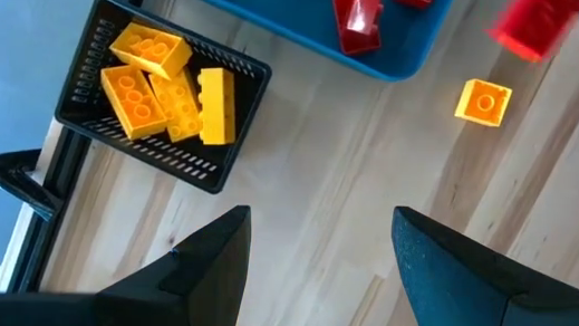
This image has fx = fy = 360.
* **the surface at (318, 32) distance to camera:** 33 centimeters.
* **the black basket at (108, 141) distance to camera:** 30 centimeters.
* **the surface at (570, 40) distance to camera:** 31 centimeters.
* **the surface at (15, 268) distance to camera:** 36 centimeters.
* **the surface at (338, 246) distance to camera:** 35 centimeters.
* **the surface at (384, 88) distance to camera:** 33 centimeters.
